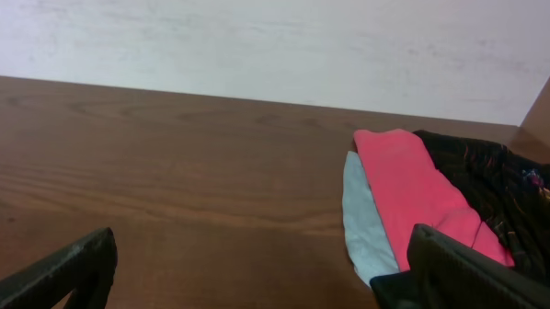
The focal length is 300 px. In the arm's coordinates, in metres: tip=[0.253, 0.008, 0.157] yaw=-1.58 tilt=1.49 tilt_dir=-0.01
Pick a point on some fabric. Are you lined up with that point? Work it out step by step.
Fabric: pixel (416, 195)
Where the gripper would land if it went straight down: below the picture
Gap right in the picture ≈ 0.201 m
Gap up in the picture ≈ 0.225 m
Picture right, in the arm's axes = (cos(yaw), sin(yaw)) = (cos(-1.58), sin(-1.58)) = (-0.009, -1.000)
Picture up, in the arm's axes = (-sin(yaw), cos(yaw)) = (1.000, -0.009)
Move = gap right · picture right + gap up · picture up = 0.201 · (-0.009, -1.000) + 0.225 · (1.000, -0.009) = (0.223, -0.203) m
Goal = tip + move = (0.253, 0.008) + (0.223, -0.203) = (0.476, -0.195) m
Length of the move = √(0.223² + (-0.203)²) = 0.302 m
Lined up (within 0.02 m)? 0.302 ≥ 0.02, so no
